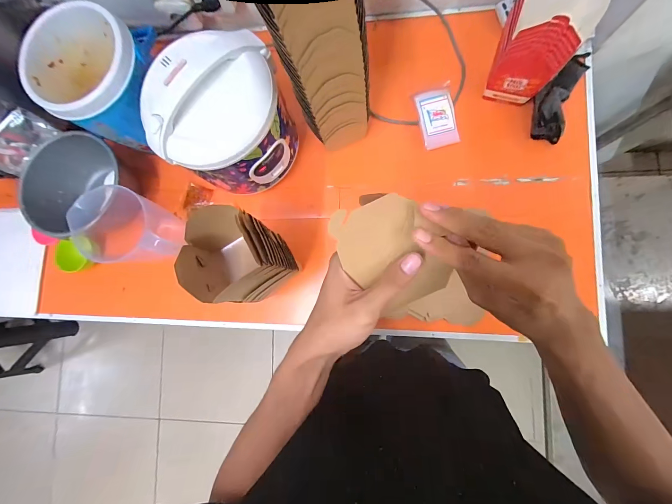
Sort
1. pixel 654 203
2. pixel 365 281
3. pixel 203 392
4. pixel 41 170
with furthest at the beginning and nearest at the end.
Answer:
pixel 203 392
pixel 654 203
pixel 41 170
pixel 365 281

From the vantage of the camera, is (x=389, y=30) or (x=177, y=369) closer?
(x=389, y=30)

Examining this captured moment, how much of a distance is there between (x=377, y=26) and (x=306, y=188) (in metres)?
0.427

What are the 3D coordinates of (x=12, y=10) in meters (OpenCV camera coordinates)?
(-0.669, -0.498, 0.611)

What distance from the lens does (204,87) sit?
510mm

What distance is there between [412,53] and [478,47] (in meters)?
0.170

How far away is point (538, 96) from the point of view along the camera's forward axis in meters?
0.622

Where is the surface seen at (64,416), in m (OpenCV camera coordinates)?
(-1.512, 0.916, 1.648)

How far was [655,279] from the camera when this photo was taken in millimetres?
1149

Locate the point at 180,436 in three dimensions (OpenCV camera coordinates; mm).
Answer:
(-833, 985, 1583)

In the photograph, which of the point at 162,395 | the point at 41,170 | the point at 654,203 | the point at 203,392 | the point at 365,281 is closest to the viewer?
the point at 365,281

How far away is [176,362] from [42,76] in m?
1.439

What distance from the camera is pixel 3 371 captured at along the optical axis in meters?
1.449

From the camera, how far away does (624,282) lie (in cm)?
118.7

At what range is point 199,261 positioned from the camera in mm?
468

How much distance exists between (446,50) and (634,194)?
3.646 feet

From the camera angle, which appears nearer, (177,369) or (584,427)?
(584,427)

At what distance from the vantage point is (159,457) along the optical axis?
4.883 ft

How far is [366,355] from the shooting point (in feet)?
1.674

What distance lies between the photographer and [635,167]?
1.172 meters

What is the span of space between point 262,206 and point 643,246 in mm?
1484

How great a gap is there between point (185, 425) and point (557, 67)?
2.110 meters

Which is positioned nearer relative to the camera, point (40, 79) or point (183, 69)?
point (183, 69)
